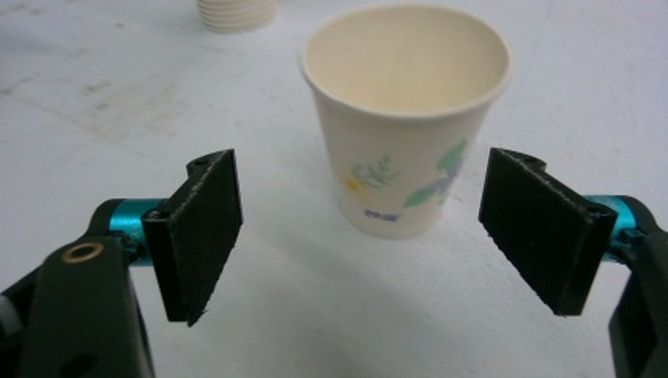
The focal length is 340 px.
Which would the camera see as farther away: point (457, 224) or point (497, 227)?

point (457, 224)

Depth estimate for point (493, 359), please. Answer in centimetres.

Around 12.5 centimetres.

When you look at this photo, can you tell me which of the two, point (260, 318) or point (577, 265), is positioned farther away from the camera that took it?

Point (260, 318) is deeper.

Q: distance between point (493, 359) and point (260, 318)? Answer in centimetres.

It's about 9.1 centimetres.

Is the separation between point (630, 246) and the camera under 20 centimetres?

yes

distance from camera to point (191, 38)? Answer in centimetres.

Approximately 30.8 centimetres.

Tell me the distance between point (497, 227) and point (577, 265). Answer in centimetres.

Best guess: 3.0 centimetres.

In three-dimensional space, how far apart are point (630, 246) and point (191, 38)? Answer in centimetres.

About 33.8 centimetres.

